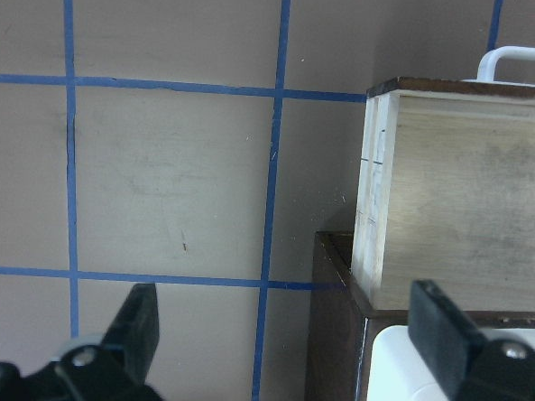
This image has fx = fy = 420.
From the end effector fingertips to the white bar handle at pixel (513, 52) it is 30 cm.
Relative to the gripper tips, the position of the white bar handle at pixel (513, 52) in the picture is higher.
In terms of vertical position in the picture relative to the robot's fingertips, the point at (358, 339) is further down.
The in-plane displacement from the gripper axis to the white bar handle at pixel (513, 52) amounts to 19 cm right and 10 cm up.
